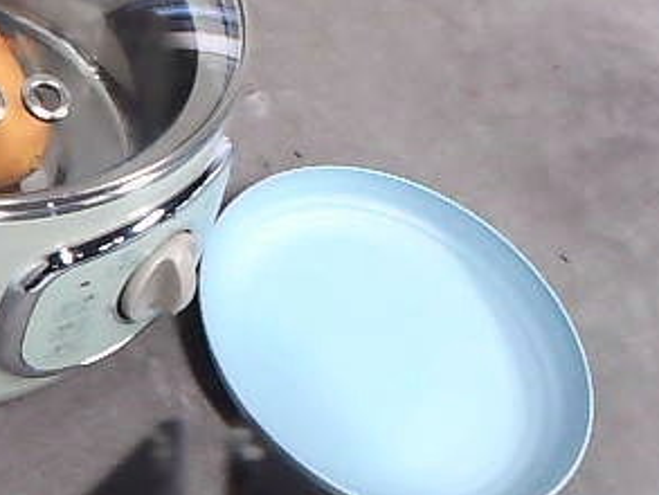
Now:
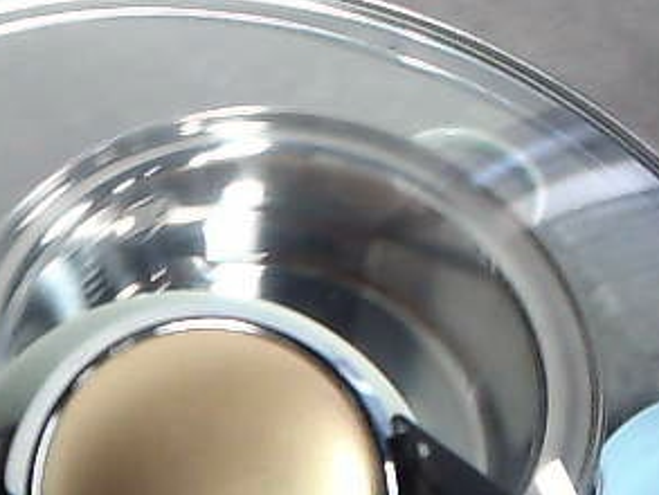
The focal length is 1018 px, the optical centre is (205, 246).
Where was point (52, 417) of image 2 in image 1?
moved
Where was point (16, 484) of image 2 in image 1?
moved
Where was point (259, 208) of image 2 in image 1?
out of view
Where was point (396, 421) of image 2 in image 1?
moved
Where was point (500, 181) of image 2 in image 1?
out of view
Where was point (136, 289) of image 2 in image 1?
out of view
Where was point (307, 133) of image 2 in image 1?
out of view
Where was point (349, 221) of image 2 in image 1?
out of view
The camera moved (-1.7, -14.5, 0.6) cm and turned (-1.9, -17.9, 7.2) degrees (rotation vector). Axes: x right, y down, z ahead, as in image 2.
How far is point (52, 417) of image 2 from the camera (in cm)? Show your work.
Same point in image 1: it moved, so can't triangulate
Estimated depth: about 11.1 cm
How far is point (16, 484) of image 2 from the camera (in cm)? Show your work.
Same point in image 1: it moved, so can't triangulate
Estimated depth: about 11.3 cm
